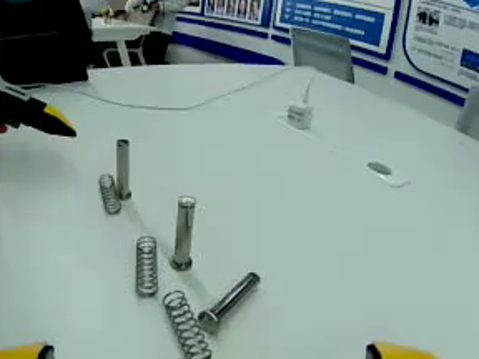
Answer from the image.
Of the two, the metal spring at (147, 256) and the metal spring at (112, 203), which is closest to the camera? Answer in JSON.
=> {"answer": "metal spring at (147, 256)"}
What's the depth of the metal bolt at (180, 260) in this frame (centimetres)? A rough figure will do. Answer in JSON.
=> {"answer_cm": 25}
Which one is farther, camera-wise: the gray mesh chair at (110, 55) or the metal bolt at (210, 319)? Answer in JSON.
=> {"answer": "gray mesh chair"}
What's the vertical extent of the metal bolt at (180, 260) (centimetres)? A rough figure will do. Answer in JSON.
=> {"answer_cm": 6}
